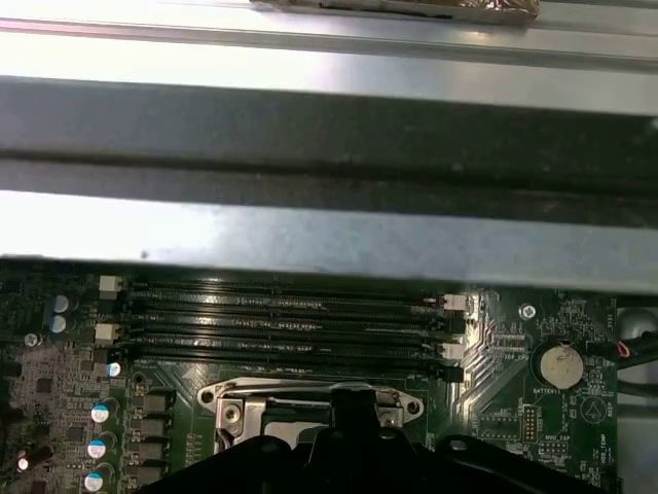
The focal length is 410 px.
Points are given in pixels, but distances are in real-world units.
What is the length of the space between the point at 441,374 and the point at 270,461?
9.9 cm

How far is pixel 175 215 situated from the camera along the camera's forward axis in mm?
42

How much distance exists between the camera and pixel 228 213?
0.042 m

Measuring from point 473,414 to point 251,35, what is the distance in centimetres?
22.6

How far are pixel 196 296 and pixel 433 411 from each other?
12.0 centimetres

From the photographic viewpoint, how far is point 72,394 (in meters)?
0.184

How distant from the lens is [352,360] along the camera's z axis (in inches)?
7.31

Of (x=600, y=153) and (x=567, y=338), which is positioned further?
(x=567, y=338)

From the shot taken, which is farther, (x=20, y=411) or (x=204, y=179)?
(x=20, y=411)

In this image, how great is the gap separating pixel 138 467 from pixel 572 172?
204 mm

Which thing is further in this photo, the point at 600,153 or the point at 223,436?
the point at 223,436

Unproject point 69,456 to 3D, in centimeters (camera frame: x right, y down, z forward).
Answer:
(-11.6, 9.2, 18.2)

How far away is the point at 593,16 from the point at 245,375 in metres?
0.270

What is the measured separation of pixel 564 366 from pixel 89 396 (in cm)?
21.6

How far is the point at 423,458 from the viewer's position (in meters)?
0.103

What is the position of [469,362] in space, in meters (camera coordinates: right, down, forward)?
(0.066, 0.051, 0.188)

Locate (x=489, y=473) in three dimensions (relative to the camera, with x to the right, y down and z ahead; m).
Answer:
(0.038, 0.052, 0.095)

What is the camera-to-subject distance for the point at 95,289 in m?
0.188

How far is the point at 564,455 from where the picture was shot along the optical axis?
186 mm

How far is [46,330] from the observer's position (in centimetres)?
18.6

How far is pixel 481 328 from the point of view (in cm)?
19.0
